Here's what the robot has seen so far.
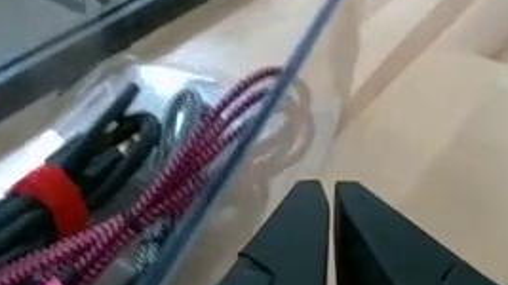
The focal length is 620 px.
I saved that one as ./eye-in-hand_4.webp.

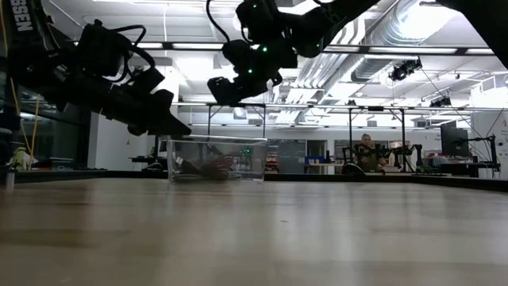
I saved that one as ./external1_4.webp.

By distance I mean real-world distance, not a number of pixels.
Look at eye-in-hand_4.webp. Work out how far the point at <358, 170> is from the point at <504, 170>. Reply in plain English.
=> In the real scene, the point at <358, 170> and the point at <504, 170> are separated by 6.4cm, point to point.
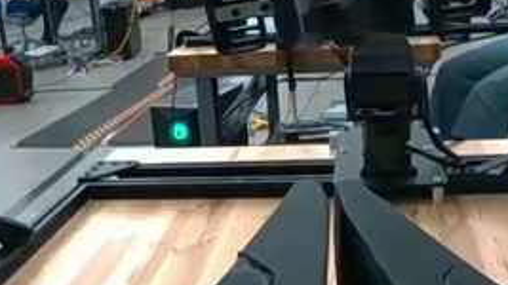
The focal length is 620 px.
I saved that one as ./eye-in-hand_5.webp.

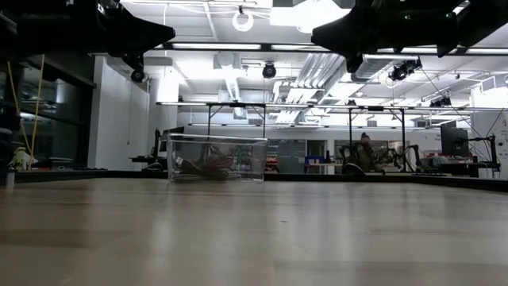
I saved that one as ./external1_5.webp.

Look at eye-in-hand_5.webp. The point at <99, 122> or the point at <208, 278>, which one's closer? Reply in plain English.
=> In the comparison between the point at <208, 278> and the point at <99, 122>, the closer to the camera is the point at <208, 278>.
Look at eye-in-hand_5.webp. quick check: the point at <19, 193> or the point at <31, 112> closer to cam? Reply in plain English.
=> Comparing the point at <19, 193> with the point at <31, 112>, the nearer to the camera is the point at <19, 193>.
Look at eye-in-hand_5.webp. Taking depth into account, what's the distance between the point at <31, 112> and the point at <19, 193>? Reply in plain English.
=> The distance from the point at <31, 112> to the point at <19, 193> is 144.1cm.
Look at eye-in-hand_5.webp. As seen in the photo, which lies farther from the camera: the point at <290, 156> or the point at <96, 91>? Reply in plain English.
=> For the point at <290, 156> versus the point at <96, 91>, the deeper object is the point at <96, 91>.
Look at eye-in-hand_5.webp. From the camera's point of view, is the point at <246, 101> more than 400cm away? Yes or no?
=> no
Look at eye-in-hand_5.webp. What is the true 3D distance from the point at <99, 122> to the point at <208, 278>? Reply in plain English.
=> In the real scene, the point at <99, 122> and the point at <208, 278> are separated by 352.8cm, point to point.
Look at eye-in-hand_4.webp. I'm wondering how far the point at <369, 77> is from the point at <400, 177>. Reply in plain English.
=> Measured in 3D, the distance from the point at <400, 177> to the point at <369, 77> is 7.7cm.
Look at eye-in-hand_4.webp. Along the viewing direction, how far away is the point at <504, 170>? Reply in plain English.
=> The point at <504, 170> appears at a camera distance of 26.6cm.
